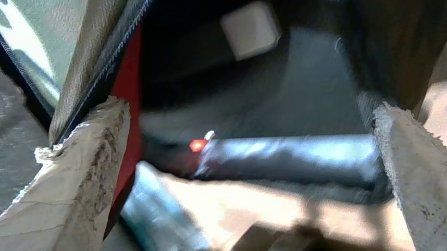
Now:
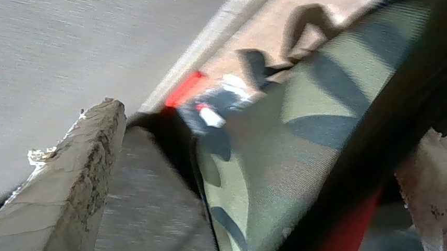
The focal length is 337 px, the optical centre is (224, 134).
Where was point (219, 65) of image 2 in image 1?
out of view
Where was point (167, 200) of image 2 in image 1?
out of view
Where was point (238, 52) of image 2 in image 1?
out of view
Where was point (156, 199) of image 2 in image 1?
out of view
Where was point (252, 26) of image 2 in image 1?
out of view
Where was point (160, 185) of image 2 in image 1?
out of view
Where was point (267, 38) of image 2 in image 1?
out of view
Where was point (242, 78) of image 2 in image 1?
out of view
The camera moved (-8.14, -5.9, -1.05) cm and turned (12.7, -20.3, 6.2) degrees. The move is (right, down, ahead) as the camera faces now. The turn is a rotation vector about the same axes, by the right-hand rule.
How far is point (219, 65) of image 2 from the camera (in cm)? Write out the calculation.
Match in image 1: out of view, so can't triangulate
Depth by eye ~ 56.1 cm
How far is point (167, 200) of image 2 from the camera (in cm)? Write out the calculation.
Match in image 1: out of view, so can't triangulate
Depth by eye ~ 66.7 cm
